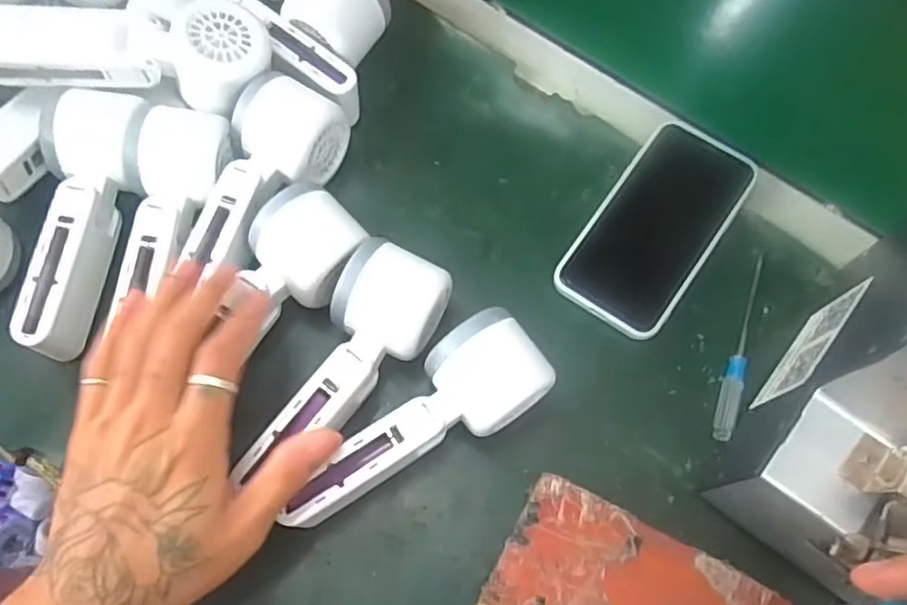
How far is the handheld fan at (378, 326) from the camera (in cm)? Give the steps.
Edges: (379, 238), (244, 482)
True size across the line of sight ≈ 15.8 cm
Size in the image = √((379 − 244)² + (482 − 238)²) = 279 px
Focal length ≈ 640 px
Depth = focal length × true size / size in the image = 640 × 15.8 / 279 = 36.2 cm
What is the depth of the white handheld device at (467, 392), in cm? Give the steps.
Edges: (281, 526), (525, 331)
True size across the line of sight ≈ 17.5 cm
Size in the image = √((525 − 281)² + (526 − 331)²) = 312 px
Depth = focal length × true size / size in the image = 640 × 17.5 / 312 = 35.9 cm
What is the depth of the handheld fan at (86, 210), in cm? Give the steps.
Edges: (100, 91), (57, 362)
True size across the line of sight ≈ 16.3 cm
Size in the image = √((100 − 57)² + (362 − 91)²) = 274 px
Depth = focal length × true size / size in the image = 640 × 16.3 / 274 = 38.1 cm
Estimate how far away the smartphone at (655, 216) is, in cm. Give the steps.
Edges: (713, 139), (597, 315)
True size across the line of sight ≈ 13.6 cm
Size in the image = √((713 − 597)² + (315 − 139)²) = 211 px
Depth = focal length × true size / size in the image = 640 × 13.6 / 211 = 41.3 cm
